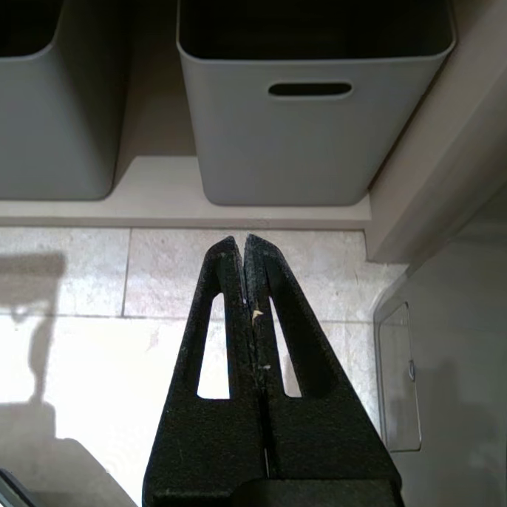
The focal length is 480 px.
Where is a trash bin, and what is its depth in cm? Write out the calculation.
Pixel: (310, 72)
Edges: (188, 102), (417, 102)
Span in pixels = 417 - 188 = 229 px
Actual span ≈ 22.4 cm
Distance = focal length * actual span / span in pixels = 480 * 22.4 / 229 = 47.0 cm
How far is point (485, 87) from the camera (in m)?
0.383
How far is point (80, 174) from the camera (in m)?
0.632
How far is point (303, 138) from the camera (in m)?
0.528
